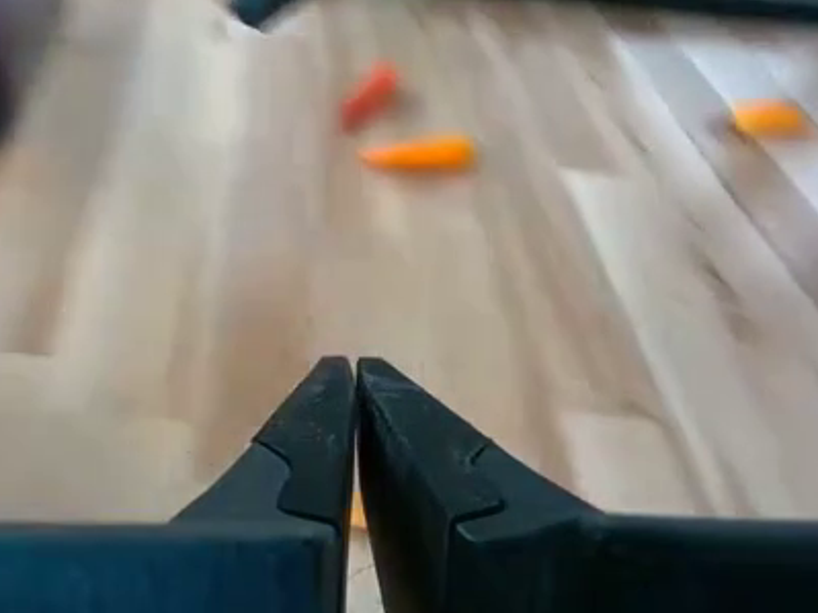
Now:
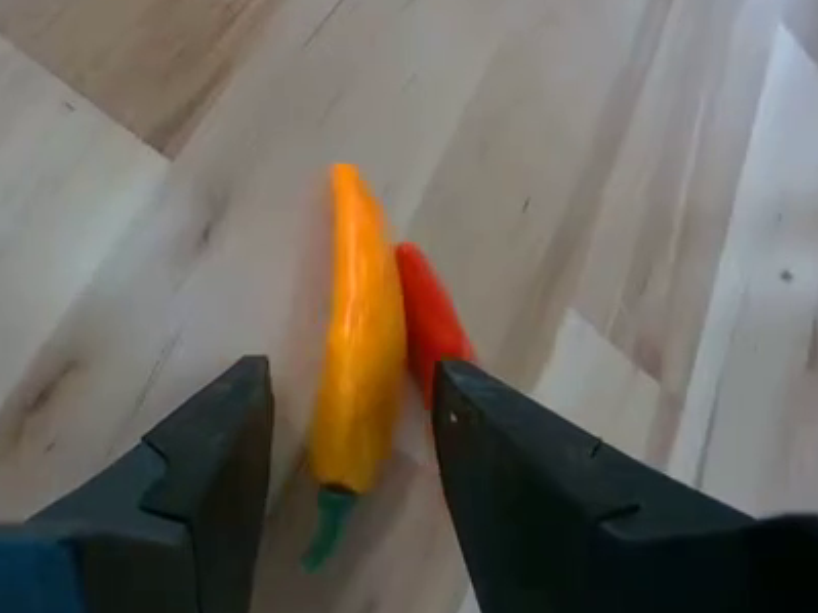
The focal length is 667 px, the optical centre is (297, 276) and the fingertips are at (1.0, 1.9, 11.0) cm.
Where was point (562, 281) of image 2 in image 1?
[547, 400]
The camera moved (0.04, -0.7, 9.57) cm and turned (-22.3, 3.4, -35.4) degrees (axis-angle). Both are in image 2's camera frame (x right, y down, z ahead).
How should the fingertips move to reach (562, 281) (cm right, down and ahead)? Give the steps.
Same point in image 1: (547, 400)
Lens distortion: small
Corrected for the turn = (547, 400) rotated by (22.3, -3.4, 35.4) degrees = (462, 259)
Parallax in x = 462 − 562 = -100 px
Pixels from centre = 462 − 297 = 165 px
Depth = (focal length × move right − pixels from centre × move ahead) ÷ parallax = (667 × 0.04 − 165 × 9.57) ÷ (-100) = (26.68 − 1579.05) ÷ (-100) = -1552.37 ÷ (-100) = 15.5 cm
Right of the camera = (x − centre x) × depth ÷ focal length = (562 − 297) × 15.5 ÷ 667 = 6.2 cm
Down from the camera = (y − centre y) × depth ÷ focal length = (281 − 276) × 15.5 ÷ 667 = 0.1 cm
From the fingertips = (right, down, depth) − fingertips = (6.2, 0.1, 15.5) − (1.0, 1.9, 11.0) = (5.2, -1.8, 4.5) cm
Between the fingers? no
